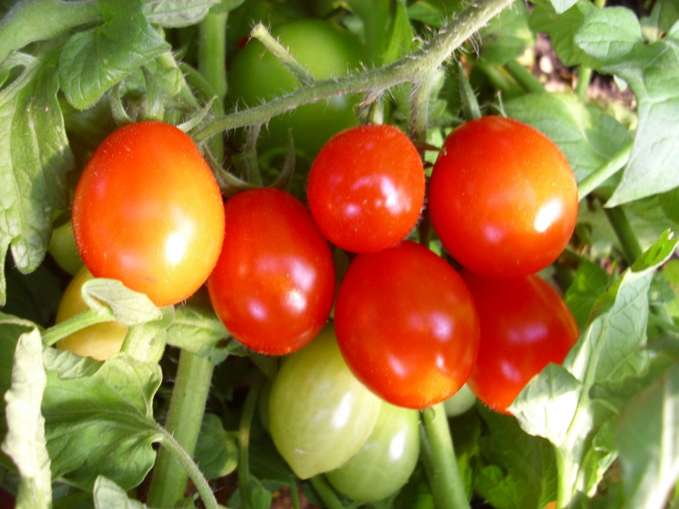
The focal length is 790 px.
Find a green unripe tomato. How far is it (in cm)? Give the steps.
Pixel: (320, 409)
Opposite edges: (317, 473), (327, 326)
Size in pixels = sqrt((327 - 317)^2 + (473 - 326)^2) = 147 px
Physical size: about 4.0 cm
Depth = focal length * physical size / size in pixels = 790 * 4.0 / 147 = 21.5 cm
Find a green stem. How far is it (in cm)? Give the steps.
Pixel: (76, 324)
Opposite edges: (42, 338), (112, 311)
Size in pixels = sqrt((112 - 42)^2 + (338 - 311)^2) = 75 px
Physical size: about 1.6 cm
Depth = focal length * physical size / size in pixels = 790 * 1.6 / 75 = 16.9 cm
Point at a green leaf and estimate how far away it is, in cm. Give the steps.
Pixel: (102, 420)
Opposite edges: (92, 486), (100, 364)
Size in pixels = sqrt((100 - 92)^2 + (486 - 364)^2) = 122 px
Physical size: about 2.8 cm
Depth = focal length * physical size / size in pixels = 790 * 2.8 / 122 = 18.1 cm
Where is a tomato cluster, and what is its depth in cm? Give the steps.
Pixel: (377, 291)
Opposite edges: (75, 236), (568, 312)
Size in pixels = sqrt((568 - 75)^2 + (312 - 236)^2) = 499 px
Physical size: about 11.7 cm
Depth = focal length * physical size / size in pixels = 790 * 11.7 / 499 = 18.5 cm
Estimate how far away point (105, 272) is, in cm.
16.9
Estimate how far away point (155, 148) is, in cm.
17.1
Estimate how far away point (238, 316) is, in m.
0.189
